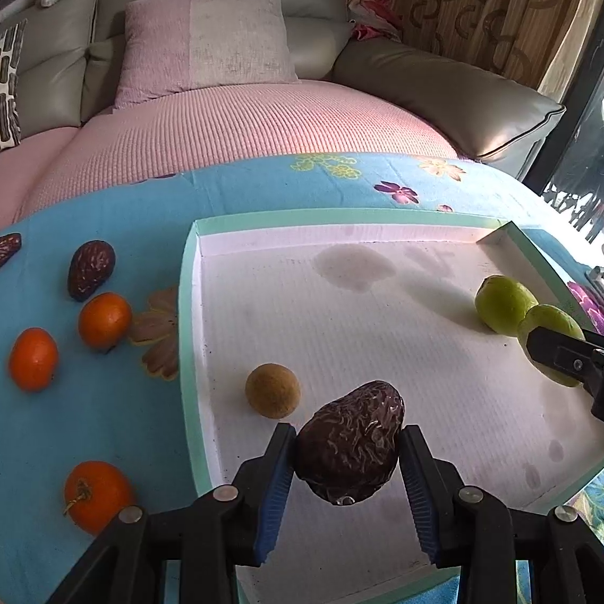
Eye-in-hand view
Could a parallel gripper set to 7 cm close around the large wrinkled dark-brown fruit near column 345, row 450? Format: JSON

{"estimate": true}

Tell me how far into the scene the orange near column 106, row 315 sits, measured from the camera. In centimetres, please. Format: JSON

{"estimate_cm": 14.8}

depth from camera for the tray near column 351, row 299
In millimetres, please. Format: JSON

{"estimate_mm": 213}

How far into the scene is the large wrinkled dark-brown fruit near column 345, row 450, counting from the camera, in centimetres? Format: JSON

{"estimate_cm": 10.2}

